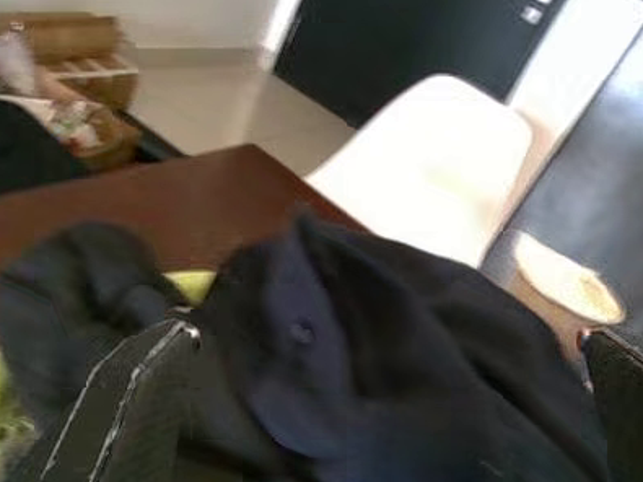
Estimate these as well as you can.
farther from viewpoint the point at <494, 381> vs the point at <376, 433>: the point at <494, 381>
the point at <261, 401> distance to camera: 8.7 inches
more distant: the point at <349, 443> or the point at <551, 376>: the point at <551, 376>
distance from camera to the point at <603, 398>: 4.1 inches
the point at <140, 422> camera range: 3.3 inches
